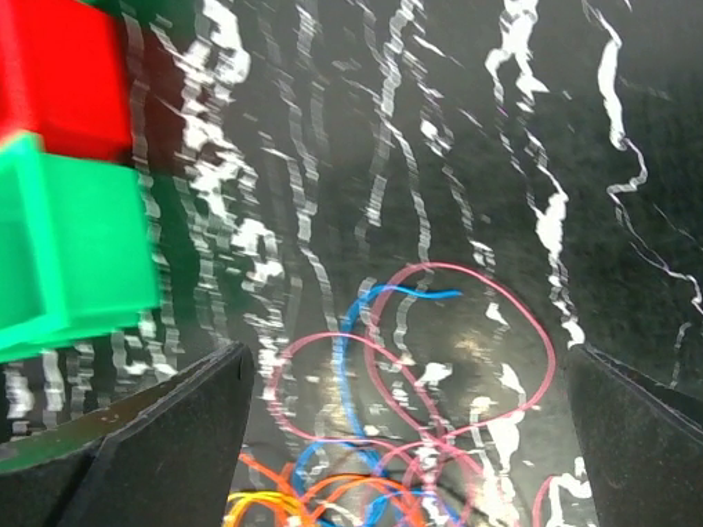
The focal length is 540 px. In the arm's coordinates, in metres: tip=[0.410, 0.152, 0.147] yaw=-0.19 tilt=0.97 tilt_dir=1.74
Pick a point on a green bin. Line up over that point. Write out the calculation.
Green bin: pixel (60, 261)
Spot straight below the gripper: (534, 328)
Error right in the picture: about -0.264 m
Error up in the picture: about 0.039 m
Picture right, in the arm's axes = (cos(yaw), sin(yaw)) = (cos(-0.19), sin(-0.19)) = (0.982, -0.189)
Picture up, in the arm's axes = (-sin(yaw), cos(yaw)) = (0.189, 0.982)
Move = error right * picture right + error up * picture up = -0.264 * (0.982, -0.189) + 0.039 * (0.189, 0.982) = (-0.252, 0.088) m
Target = tip + move = (0.410, 0.152) + (-0.252, 0.088) = (0.158, 0.240) m
Distance to move = sqrt((-0.252)^2 + 0.088^2) = 0.267 m
Lined up before the move (within 0.02 m)? 0.267 >= 0.02, so no
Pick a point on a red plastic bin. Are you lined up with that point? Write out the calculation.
Red plastic bin: pixel (44, 73)
Spot straight below the gripper: (534, 328)
Error right in the picture: about -0.291 m
Error up in the picture: about 0.159 m
Picture right, in the arm's axes = (cos(yaw), sin(yaw)) = (cos(-0.19), sin(-0.19)) = (0.982, -0.189)
Picture up, in the arm's axes = (-sin(yaw), cos(yaw)) = (0.189, 0.982)
Move = error right * picture right + error up * picture up = -0.291 * (0.982, -0.189) + 0.159 * (0.189, 0.982) = (-0.256, 0.211) m
Target = tip + move = (0.410, 0.152) + (-0.256, 0.211) = (0.154, 0.363) m
Distance to move = sqrt((-0.256)^2 + 0.211^2) = 0.332 m
Lined up (within 0.02 m)? 0.332 >= 0.02, so no
